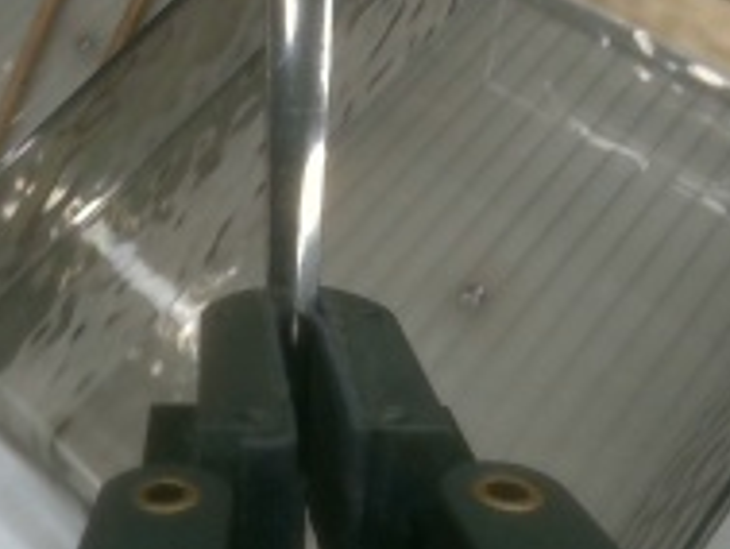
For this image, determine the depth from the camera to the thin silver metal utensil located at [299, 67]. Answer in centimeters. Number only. 8.4
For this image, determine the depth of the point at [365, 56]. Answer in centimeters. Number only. 29.3
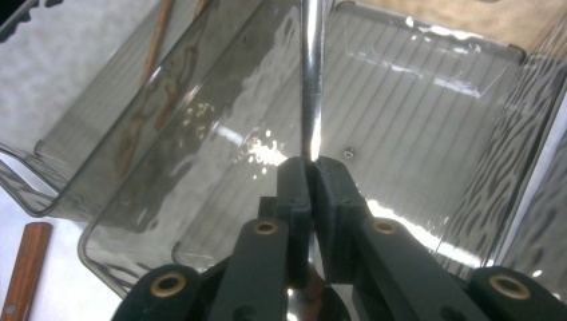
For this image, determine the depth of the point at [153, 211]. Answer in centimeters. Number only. 17.0
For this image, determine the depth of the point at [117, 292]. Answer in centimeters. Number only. 12.5
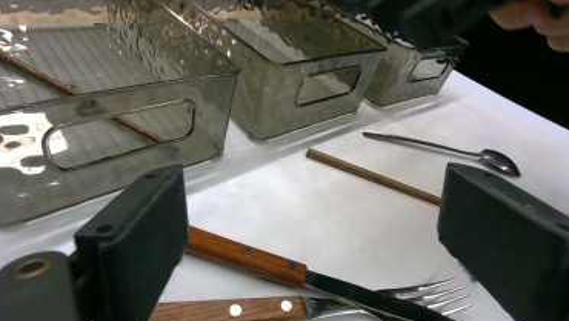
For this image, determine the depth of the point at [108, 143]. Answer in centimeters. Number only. 24.8
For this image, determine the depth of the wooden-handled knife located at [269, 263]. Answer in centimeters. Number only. 19.3
